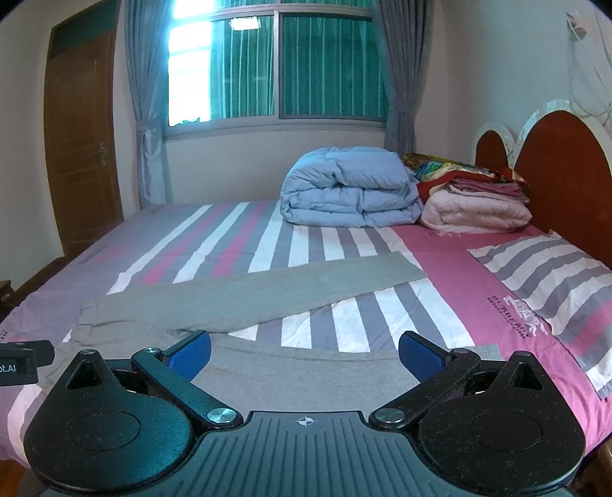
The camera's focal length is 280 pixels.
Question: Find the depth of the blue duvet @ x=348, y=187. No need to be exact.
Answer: Approximately 110 cm.

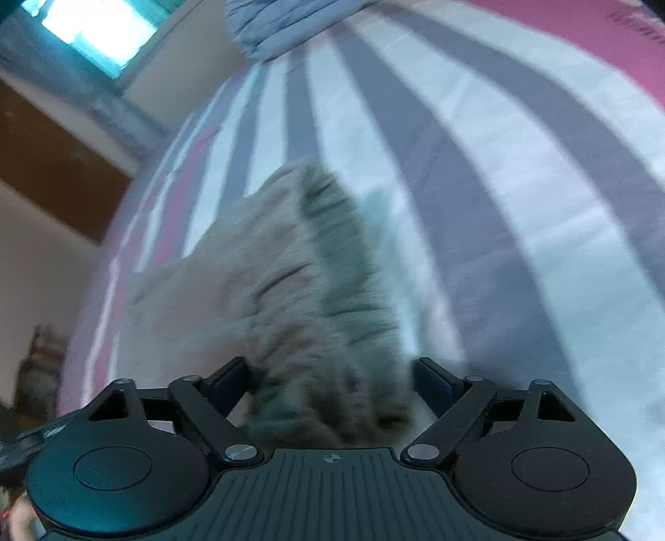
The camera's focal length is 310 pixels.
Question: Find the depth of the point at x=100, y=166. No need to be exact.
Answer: Approximately 160 cm.

